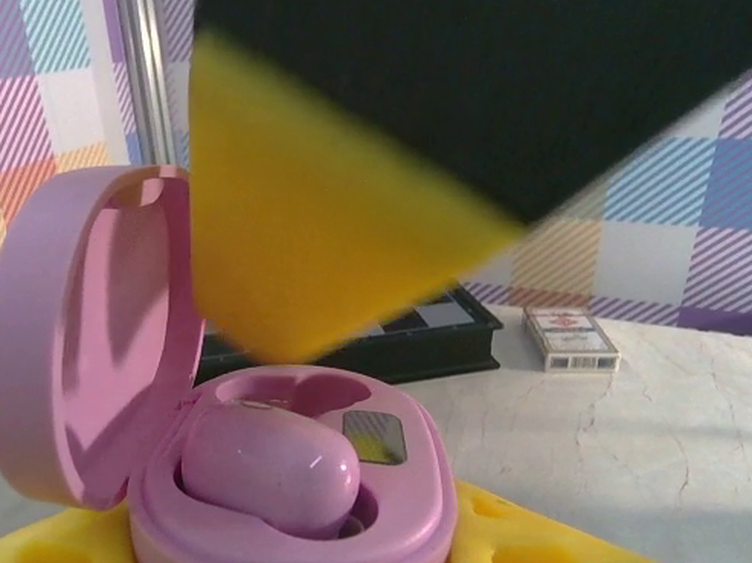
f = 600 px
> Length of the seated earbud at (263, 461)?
20 mm
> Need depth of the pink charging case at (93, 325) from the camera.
75 mm
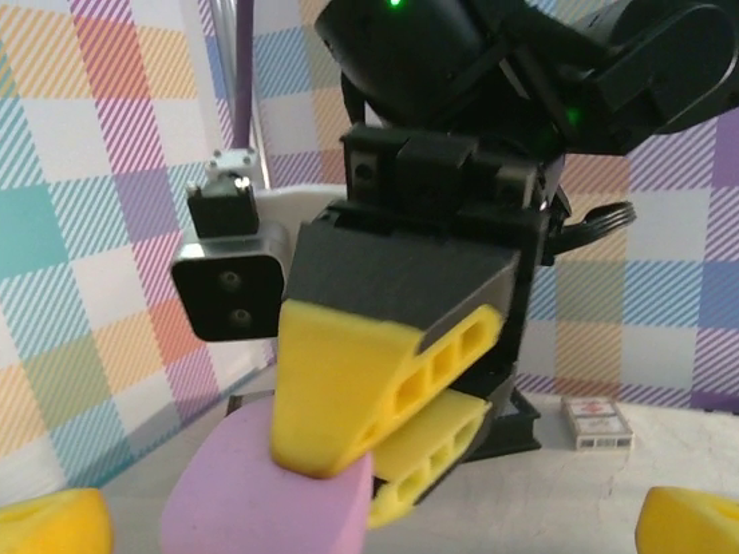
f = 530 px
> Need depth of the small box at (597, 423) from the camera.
587 mm
